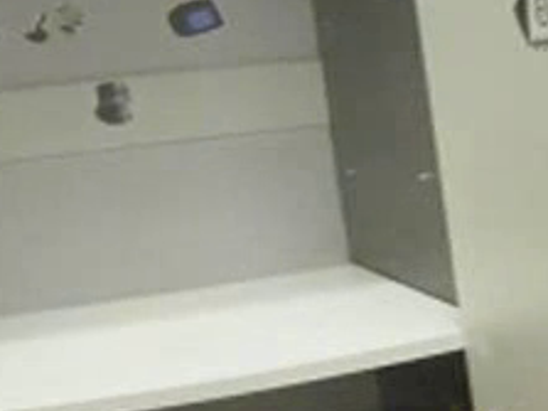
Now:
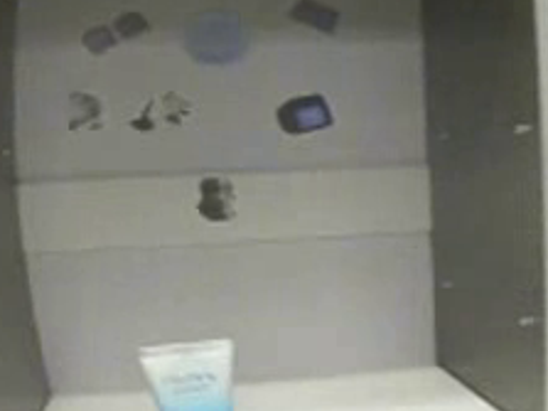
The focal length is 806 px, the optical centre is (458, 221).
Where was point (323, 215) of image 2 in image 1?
[219, 113]
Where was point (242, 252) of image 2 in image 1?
[141, 154]
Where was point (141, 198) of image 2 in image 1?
[39, 107]
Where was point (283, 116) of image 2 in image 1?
[174, 21]
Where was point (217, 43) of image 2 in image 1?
out of view
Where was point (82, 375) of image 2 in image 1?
out of view
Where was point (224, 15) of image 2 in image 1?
out of view
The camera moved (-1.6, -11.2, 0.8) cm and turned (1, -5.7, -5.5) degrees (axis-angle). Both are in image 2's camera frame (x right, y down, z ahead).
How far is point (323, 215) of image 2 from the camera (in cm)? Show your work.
In image 1: (219, 113)
Lens distortion: too large to triangulate
Estimated depth: about 74.1 cm
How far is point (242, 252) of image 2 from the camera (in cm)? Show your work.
In image 1: (141, 154)
Lens distortion: too large to triangulate
Estimated depth: about 71.6 cm
